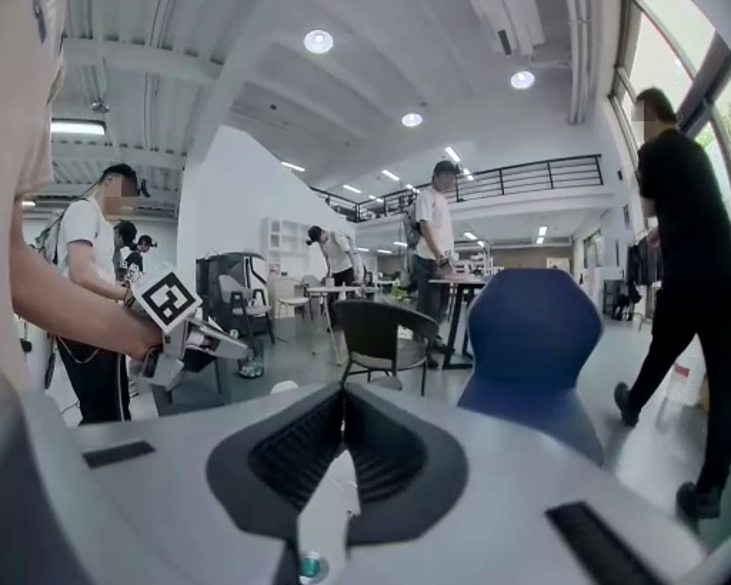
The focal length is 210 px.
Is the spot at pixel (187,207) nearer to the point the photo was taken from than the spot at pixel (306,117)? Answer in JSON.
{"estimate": true}
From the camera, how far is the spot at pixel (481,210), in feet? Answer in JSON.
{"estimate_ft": 16.4}
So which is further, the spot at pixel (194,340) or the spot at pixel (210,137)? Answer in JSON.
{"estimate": "spot at pixel (210,137)"}
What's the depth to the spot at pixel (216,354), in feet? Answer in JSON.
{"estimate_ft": 0.9}
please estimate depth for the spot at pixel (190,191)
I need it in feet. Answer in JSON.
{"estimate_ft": 7.1}
